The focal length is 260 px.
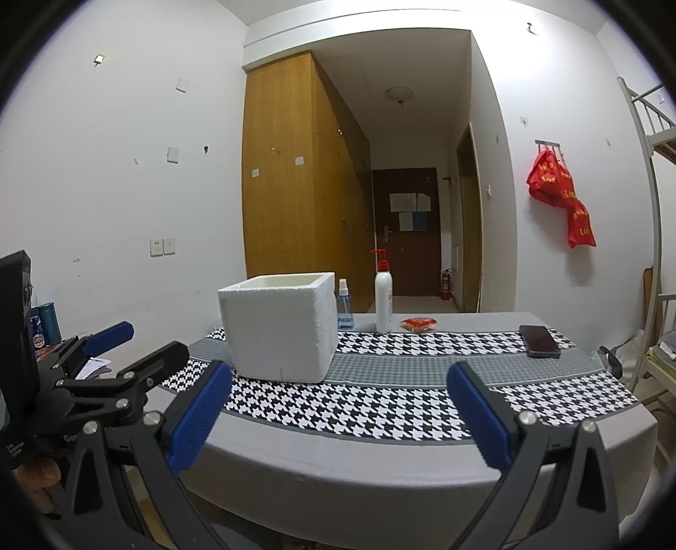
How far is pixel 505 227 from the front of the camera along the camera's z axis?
1.414m

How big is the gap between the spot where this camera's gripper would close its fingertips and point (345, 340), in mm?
465

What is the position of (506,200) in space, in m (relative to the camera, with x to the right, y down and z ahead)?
(1.065, -0.554, 1.323)

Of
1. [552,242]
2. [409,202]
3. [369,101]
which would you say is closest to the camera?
[552,242]

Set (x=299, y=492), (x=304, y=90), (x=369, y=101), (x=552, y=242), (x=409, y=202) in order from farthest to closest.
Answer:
(x=409, y=202) > (x=369, y=101) > (x=304, y=90) > (x=552, y=242) > (x=299, y=492)

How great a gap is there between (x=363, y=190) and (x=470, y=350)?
3.177m

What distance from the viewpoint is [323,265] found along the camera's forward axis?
1839mm

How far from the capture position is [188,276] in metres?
1.316

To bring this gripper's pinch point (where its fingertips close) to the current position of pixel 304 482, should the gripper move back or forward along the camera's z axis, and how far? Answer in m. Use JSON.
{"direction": "forward", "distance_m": 0.088}

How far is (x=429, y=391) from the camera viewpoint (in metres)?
0.357

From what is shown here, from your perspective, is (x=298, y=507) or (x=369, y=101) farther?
(x=369, y=101)

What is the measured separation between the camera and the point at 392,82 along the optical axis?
194.8 centimetres

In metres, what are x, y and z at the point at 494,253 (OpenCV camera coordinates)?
(1.166, -0.259, 1.678)

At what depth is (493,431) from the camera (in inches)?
2.60

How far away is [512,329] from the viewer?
539 millimetres

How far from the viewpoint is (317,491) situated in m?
0.213

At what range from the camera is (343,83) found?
1.991 meters

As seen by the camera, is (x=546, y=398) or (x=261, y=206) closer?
(x=546, y=398)

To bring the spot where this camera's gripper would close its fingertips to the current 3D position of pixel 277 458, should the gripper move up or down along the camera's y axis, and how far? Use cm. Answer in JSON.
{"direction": "down", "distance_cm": 15.5}

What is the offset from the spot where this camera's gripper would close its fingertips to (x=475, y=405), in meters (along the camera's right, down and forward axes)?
(0.051, 0.008, -0.048)

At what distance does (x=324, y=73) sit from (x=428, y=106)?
1424mm

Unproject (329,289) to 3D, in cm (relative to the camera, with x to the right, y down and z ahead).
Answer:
(-1.7, 0.2, 45.3)

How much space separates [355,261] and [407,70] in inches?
82.30

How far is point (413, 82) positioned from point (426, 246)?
2499 millimetres

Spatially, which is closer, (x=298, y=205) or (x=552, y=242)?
(x=552, y=242)

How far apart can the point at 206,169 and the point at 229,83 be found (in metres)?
0.814

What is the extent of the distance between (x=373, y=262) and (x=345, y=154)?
6.139 ft
